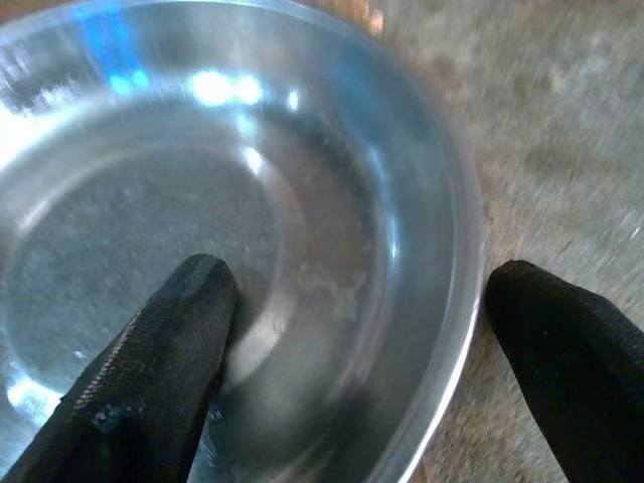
> Checking: how far is the point at 35,140 from my camera right now?
(A) 3.4 inches (B) 5.5 inches (C) 8.9 inches (D) 14.4 inches
B
> Checking: how far is the point at 73,237 from my camera right now?
(A) 11.6 inches (B) 7.6 inches (C) 5.0 inches (D) 17.7 inches
C
> Checking: how far is the point at 362,391 from my camera right now?
(A) 2.1 inches (B) 3.6 inches (C) 1.2 inches (D) 0.7 inches
B
> Checking: how far is the point at 500,55 from my camera right now?
(A) 22.4 inches (B) 6.5 inches (C) 12.1 inches
B
> Checking: how far is the point at 144,103 from my camera right now?
(A) 5.7 inches (B) 3.3 inches (C) 9.7 inches
A
> Checking: how far is the point at 345,253 from my camera right now?
(A) 4.5 inches (B) 9.7 inches (C) 20.6 inches
A
> camera to the point at 430,431 distance pls
(A) 0.7 inches (B) 2.7 inches (C) 1.4 inches (D) 0.4 inches
B
